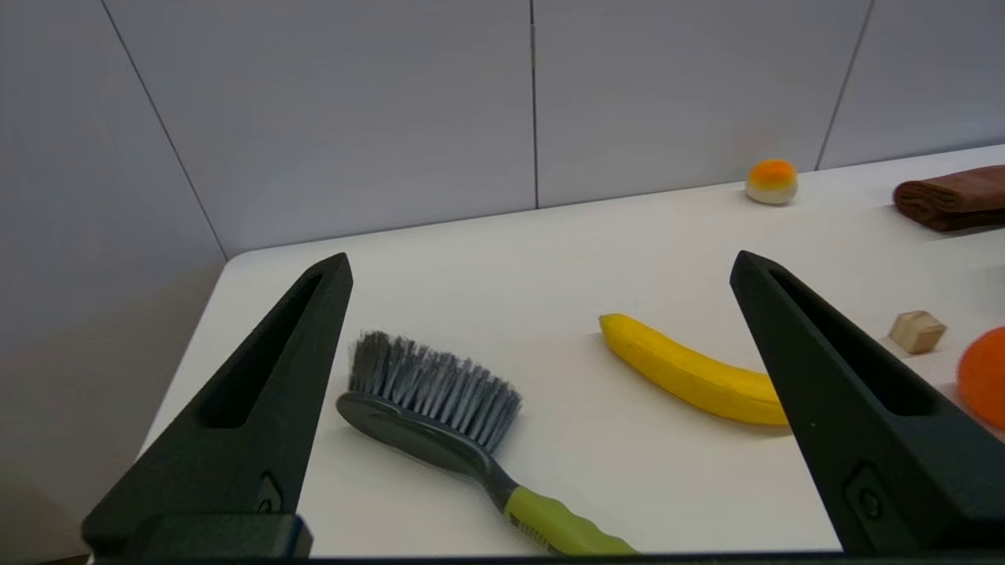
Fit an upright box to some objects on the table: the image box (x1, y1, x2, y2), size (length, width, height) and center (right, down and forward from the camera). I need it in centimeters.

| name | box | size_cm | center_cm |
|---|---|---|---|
| green and gray brush | [337, 332, 636, 555] | [24.3, 8.2, 5.2] | [-1.7, 11.0, 36.5] |

